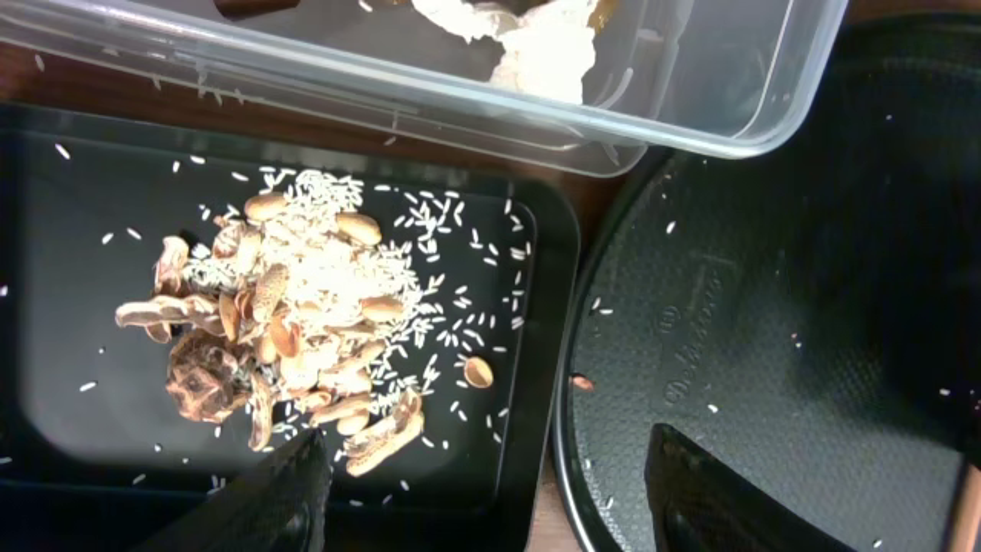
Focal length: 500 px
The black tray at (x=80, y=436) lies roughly 9.5 inches from the fingertips.
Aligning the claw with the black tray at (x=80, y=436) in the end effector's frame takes 7.7 inches left and 3.9 inches down.
